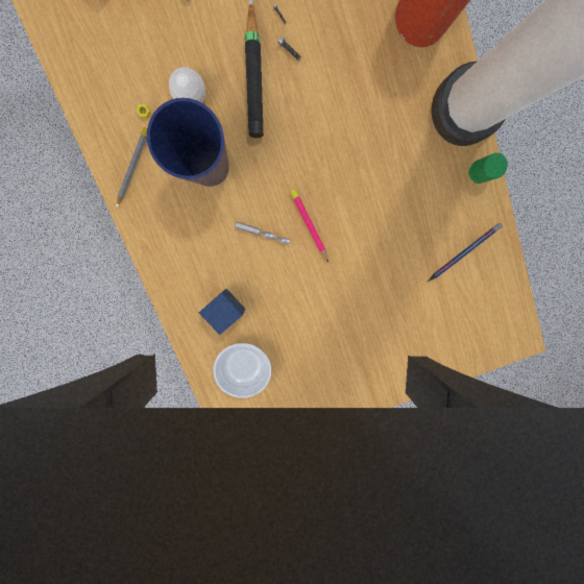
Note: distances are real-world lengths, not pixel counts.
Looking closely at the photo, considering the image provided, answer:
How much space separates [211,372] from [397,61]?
468 mm

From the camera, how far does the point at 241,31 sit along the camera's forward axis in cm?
35.5

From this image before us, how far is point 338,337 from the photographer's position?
16.54 inches

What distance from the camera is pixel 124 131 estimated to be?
0.366 metres

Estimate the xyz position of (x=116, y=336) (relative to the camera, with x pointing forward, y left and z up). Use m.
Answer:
(1.036, 0.608, -0.153)

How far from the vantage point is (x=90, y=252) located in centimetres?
98.8

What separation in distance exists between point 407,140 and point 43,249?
1.133m

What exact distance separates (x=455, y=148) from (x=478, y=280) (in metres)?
0.178

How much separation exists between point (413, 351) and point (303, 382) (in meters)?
0.163

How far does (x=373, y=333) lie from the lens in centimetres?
42.2

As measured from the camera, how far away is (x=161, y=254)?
0.391 meters

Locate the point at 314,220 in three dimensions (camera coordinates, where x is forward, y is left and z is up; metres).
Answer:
(0.393, -0.029, 0.094)

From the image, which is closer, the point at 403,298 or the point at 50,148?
the point at 403,298

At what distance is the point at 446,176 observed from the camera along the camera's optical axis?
392mm

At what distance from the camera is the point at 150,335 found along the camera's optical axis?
104.1 cm

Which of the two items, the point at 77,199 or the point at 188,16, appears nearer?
the point at 188,16

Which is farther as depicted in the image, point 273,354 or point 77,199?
point 77,199

